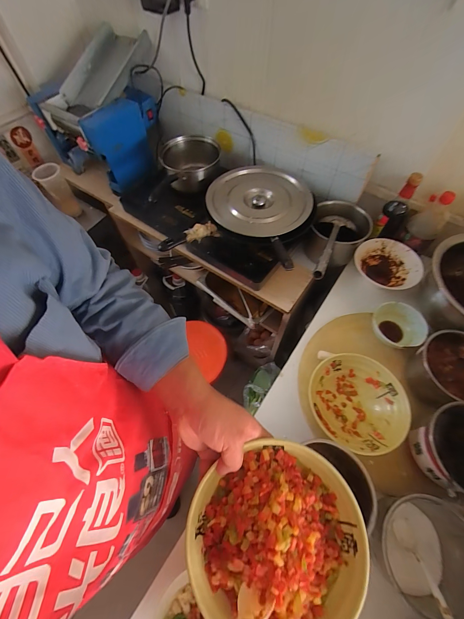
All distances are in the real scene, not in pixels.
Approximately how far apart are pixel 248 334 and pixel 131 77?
0.970m

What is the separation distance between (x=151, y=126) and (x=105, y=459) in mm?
1029

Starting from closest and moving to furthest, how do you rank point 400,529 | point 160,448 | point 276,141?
point 160,448
point 400,529
point 276,141

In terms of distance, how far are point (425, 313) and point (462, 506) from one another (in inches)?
15.09

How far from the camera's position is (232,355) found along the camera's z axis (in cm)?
131.9

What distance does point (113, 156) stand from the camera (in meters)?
0.830

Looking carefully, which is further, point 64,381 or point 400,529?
point 400,529

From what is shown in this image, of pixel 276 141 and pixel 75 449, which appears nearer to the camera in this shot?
pixel 75 449

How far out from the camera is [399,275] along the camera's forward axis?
72.4cm

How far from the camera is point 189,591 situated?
0.415 metres

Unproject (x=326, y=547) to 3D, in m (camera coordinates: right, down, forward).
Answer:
(0.106, 0.267, 0.298)

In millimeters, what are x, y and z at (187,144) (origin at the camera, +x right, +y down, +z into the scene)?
(-139, -513, 825)

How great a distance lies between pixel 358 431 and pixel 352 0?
29.11 inches

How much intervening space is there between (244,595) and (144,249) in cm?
100.6

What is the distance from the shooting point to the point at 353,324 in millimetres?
664

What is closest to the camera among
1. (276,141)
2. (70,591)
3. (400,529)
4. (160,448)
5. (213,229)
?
(70,591)

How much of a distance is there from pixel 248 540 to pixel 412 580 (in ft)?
1.226

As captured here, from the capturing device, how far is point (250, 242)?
67.7 centimetres

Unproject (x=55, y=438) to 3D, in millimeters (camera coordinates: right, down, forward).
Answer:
(-128, 94, 193)

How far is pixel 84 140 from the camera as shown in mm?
788

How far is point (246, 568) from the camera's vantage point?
27.2 cm

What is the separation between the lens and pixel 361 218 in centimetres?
73.5

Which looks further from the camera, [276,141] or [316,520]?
[276,141]
